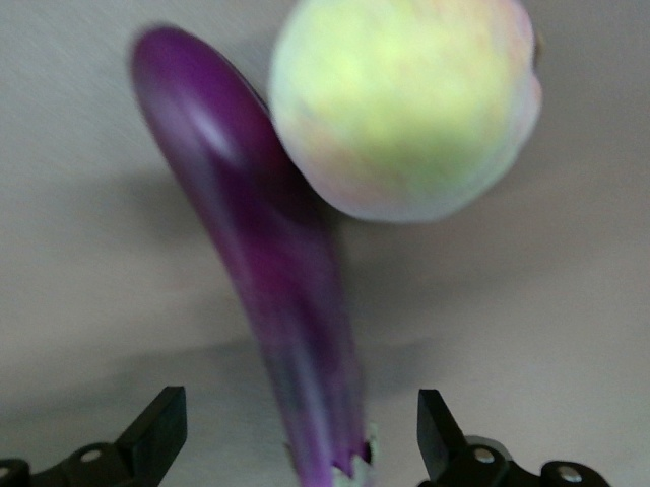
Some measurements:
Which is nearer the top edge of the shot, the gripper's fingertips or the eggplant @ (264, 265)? The eggplant @ (264, 265) is closer to the top edge than the gripper's fingertips.
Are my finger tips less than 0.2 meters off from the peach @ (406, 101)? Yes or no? Yes.
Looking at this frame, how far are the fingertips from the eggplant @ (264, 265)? I'd put it at 2.6 inches.
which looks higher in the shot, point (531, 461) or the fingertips The fingertips are higher in the shot.
